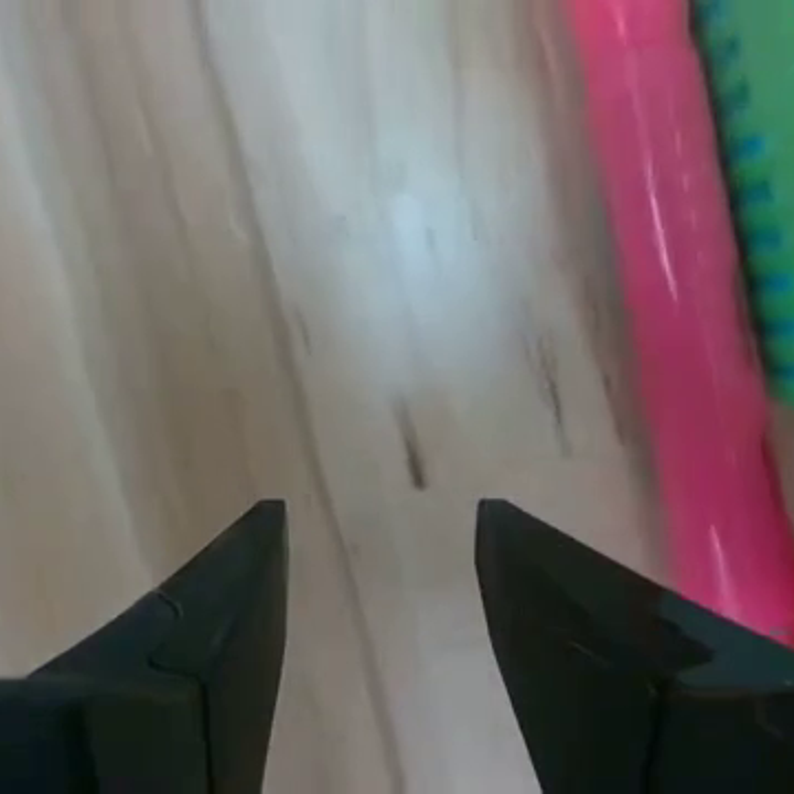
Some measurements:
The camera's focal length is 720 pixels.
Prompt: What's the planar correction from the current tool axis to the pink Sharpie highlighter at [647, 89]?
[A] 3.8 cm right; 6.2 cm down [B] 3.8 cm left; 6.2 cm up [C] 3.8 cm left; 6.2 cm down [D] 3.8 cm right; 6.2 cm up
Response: D

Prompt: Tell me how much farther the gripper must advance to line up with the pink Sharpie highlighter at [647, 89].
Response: 1.8 cm.

